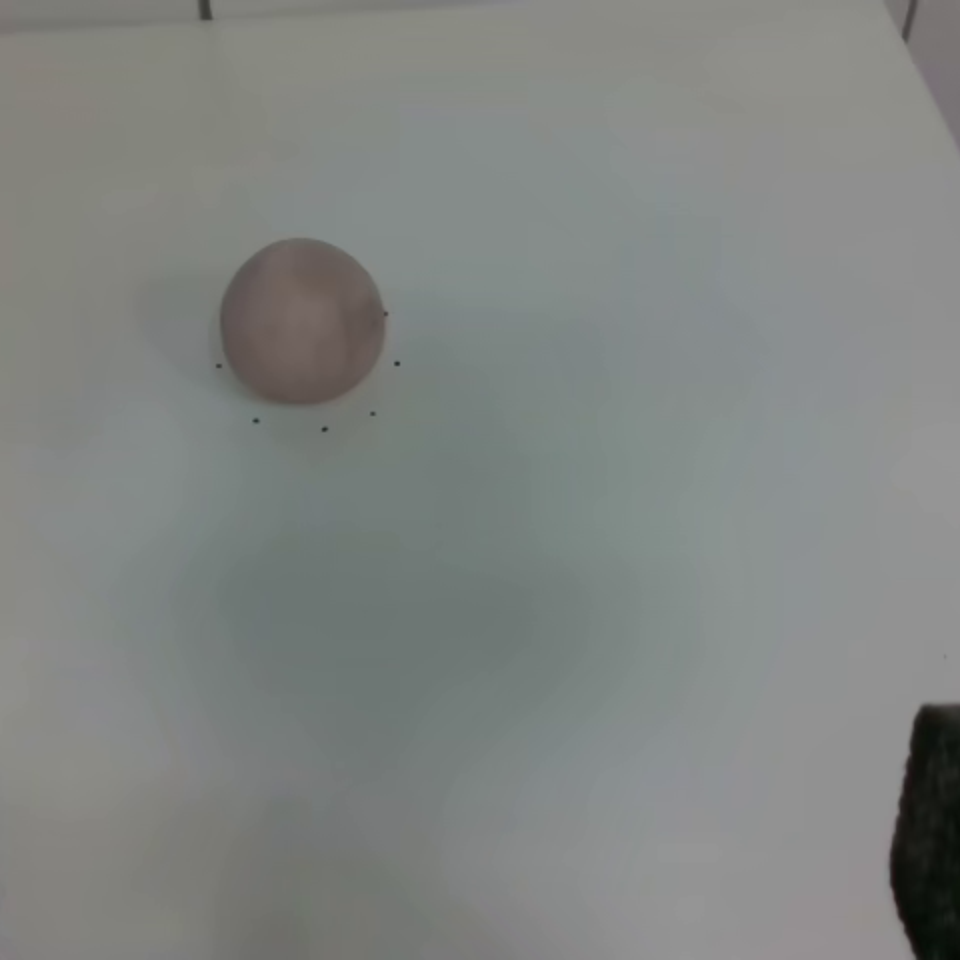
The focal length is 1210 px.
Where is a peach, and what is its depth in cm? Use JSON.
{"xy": [299, 323], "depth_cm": 43.9}
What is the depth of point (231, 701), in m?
0.407
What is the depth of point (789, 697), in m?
0.402
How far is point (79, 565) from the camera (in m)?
0.446
